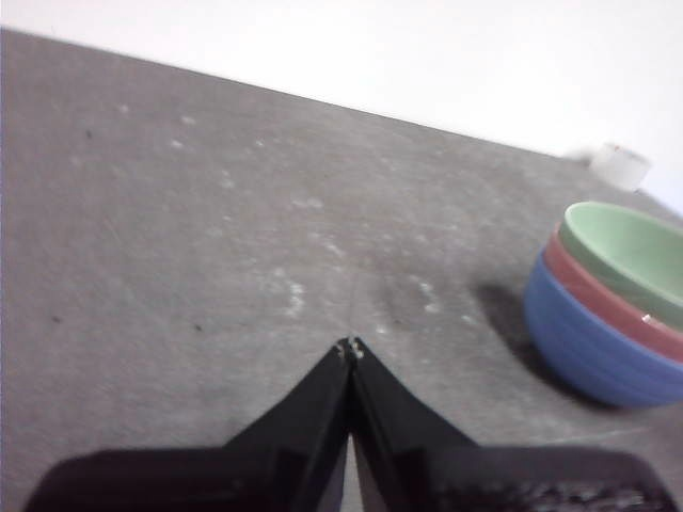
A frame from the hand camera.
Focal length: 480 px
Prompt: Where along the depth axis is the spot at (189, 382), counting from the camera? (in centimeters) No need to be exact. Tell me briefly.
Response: The spot at (189, 382) sits about 27 cm away.

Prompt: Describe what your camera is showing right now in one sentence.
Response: My dark gripper fingers are over a worn grey-brown surface, with a nested stack of green, red and blue bowls on the right and a small white object behind it.

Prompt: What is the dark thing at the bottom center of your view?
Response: It is my own gripper, with its two dark fingers meeting at the tips.

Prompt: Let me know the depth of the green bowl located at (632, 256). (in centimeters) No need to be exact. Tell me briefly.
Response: 42 cm from the camera.

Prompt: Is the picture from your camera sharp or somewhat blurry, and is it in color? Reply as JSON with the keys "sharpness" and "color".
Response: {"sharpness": "somewhat blurry", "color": true}

